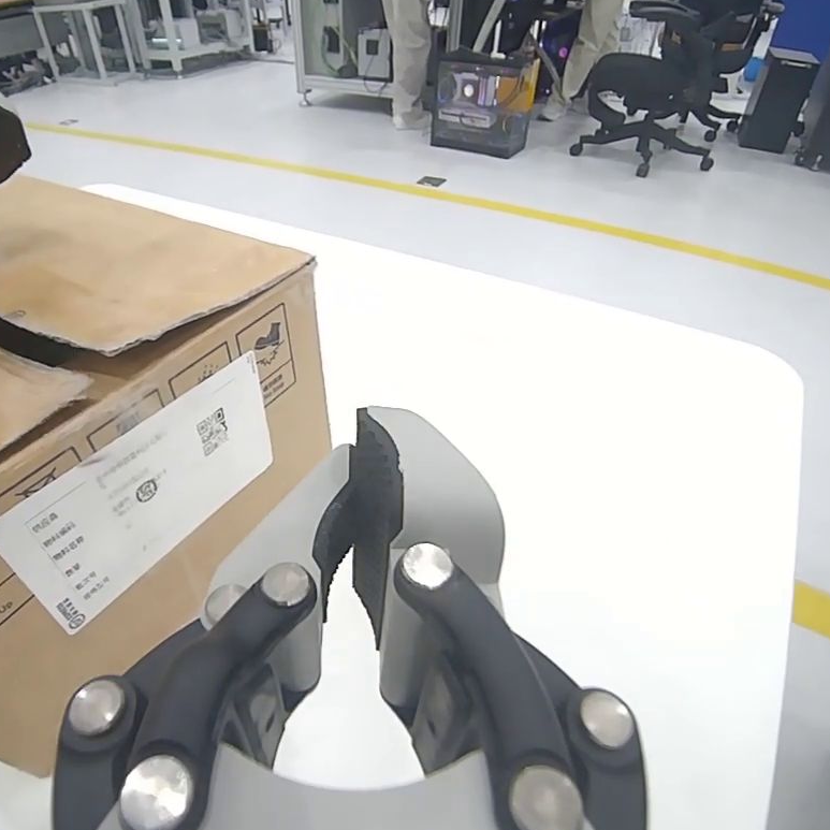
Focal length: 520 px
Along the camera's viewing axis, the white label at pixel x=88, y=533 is 0.21 m out.
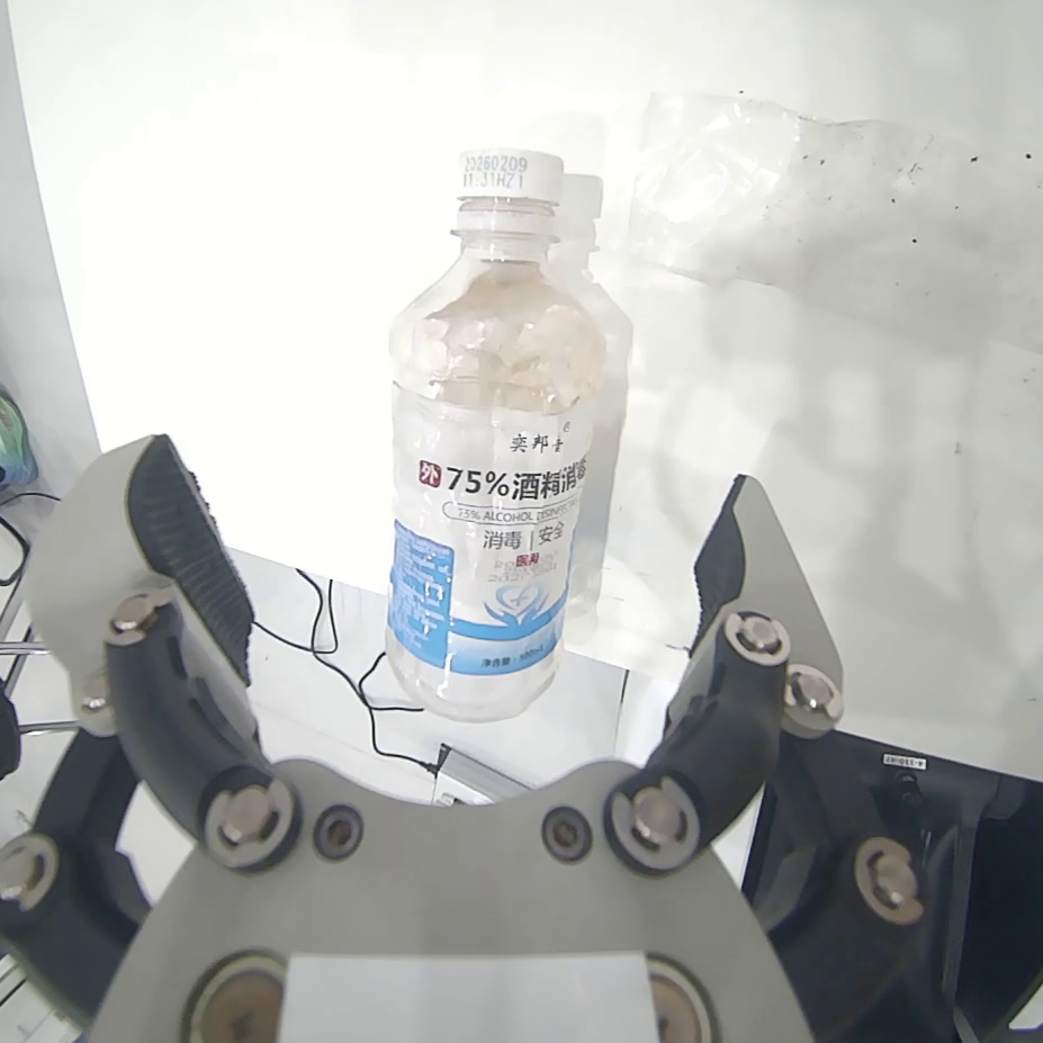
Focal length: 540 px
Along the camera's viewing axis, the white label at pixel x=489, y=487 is 0.15 m out.
